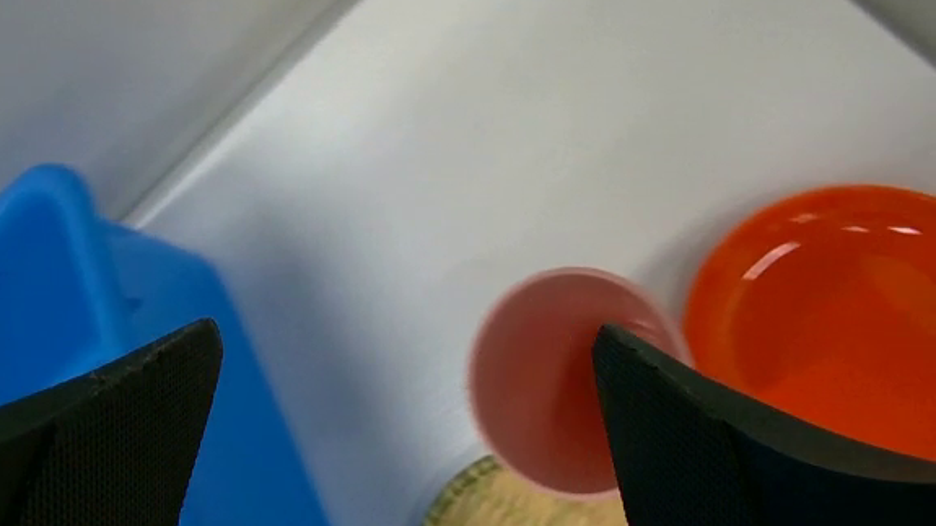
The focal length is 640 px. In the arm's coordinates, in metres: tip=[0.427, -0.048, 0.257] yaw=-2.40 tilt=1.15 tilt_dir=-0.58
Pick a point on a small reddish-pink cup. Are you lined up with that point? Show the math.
Small reddish-pink cup: pixel (554, 381)
Spot straight below the gripper: (624, 371)
Offset right in the picture ≈ -0.025 m
Offset up in the picture ≈ -0.005 m
Picture right, in the arm's axes = (cos(yaw), sin(yaw)) = (cos(-2.40), sin(-2.40)) = (-0.737, -0.675)
Picture up, in the arm's axes = (-sin(yaw), cos(yaw)) = (0.675, -0.737)
Move = offset right * picture right + offset up * picture up = -0.025 * (-0.737, -0.675) + (-0.005) * (0.675, -0.737) = (0.015, 0.021) m
New position = tip + move = (0.427, -0.048) + (0.015, 0.021) = (0.442, -0.027) m
Length of the move = sqrt(0.015^2 + 0.021^2) = 0.026 m
Lined up (within 0.02 m)? 0.026 >= 0.02, so no
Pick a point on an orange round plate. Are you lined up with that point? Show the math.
Orange round plate: pixel (822, 316)
Spot straight below the gripper: (624, 371)
Offset right in the picture ≈ 0.099 m
Offset up in the picture ≈ 0.026 m
Picture right, in the arm's axes = (cos(yaw), sin(yaw)) = (cos(-2.40), sin(-2.40)) = (-0.737, -0.675)
Picture up, in the arm's axes = (-sin(yaw), cos(yaw)) = (0.675, -0.737)
Move = offset right * picture right + offset up * picture up = 0.099 * (-0.737, -0.675) + 0.026 * (0.675, -0.737) = (-0.055, -0.086) m
New position = tip + move = (0.427, -0.048) + (-0.055, -0.086) = (0.372, -0.134) m
Length of the move = sqrt((-0.055)^2 + (-0.086)^2) = 0.102 m
Lined up (within 0.02 m)? 0.102 >= 0.02, so no
